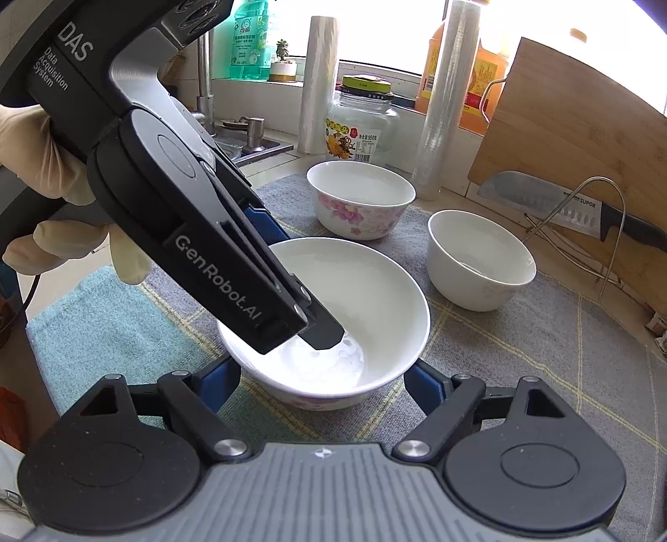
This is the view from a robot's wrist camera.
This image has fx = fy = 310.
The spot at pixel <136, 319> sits 20 cm from the camera.
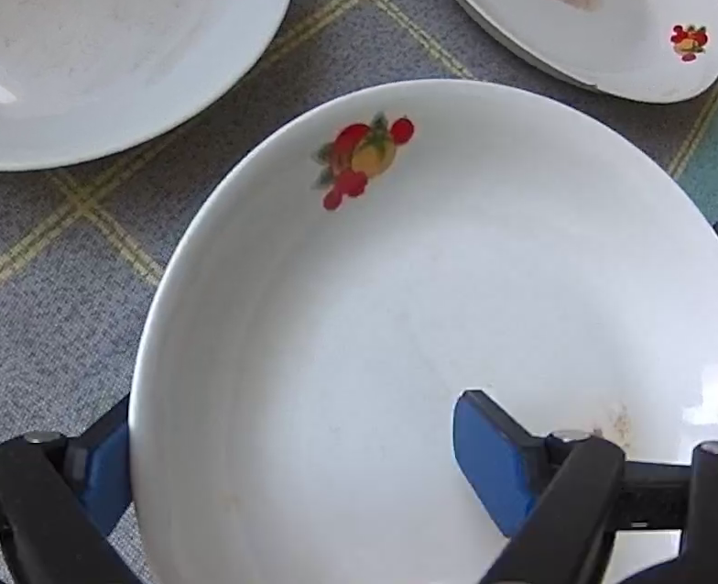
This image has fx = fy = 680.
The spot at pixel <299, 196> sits 16 cm from the camera.
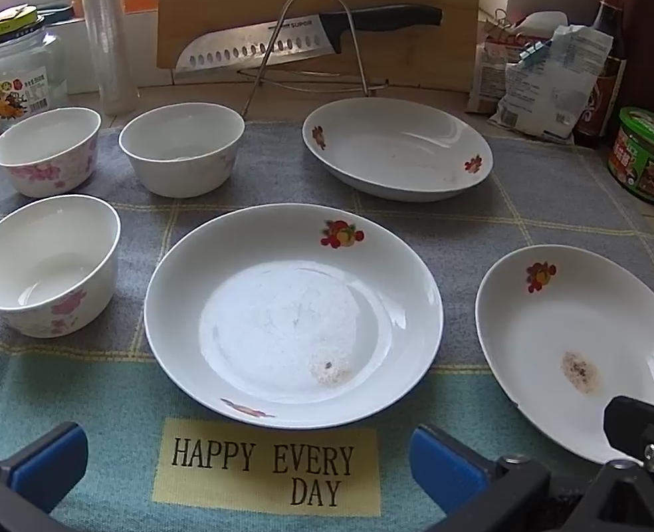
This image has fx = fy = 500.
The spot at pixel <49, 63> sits 49 cm from the camera.
